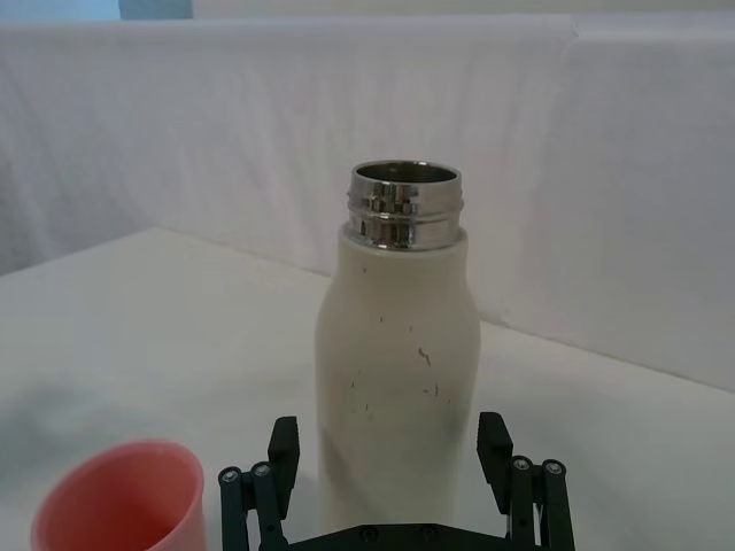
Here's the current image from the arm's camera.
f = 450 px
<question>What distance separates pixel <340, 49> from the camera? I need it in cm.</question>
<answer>Its depth is about 46 cm.</answer>
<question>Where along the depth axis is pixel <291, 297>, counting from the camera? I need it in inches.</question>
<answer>Maybe 22 in.</answer>
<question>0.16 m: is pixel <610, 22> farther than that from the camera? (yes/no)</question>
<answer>Yes.</answer>
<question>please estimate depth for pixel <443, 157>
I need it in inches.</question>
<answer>Approximately 18 in.</answer>
